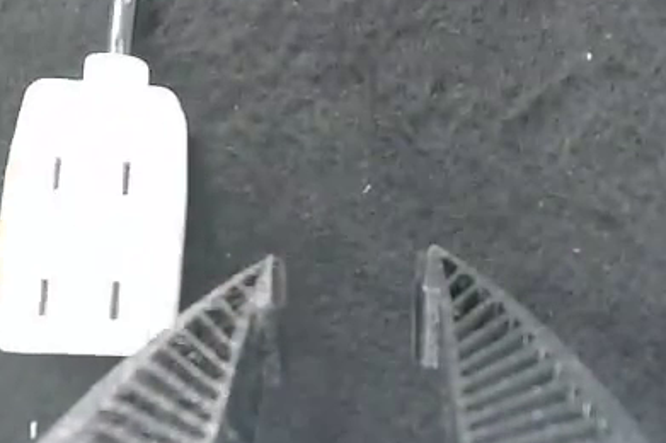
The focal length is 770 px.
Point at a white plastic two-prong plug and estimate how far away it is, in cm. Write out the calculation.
Position in the image: (92, 201)
Endpoints: (78, 354), (112, 54)
Size in pixels = sqrt((112 - 78)^2 + (354 - 54)^2) = 302 px
Physical size ≈ 5.6 cm
Distance = focal length * physical size / size in pixels = 770 * 5.6 / 302 = 14.3 cm
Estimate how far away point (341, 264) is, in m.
0.15
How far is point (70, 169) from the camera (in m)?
0.14
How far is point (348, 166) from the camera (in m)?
0.16
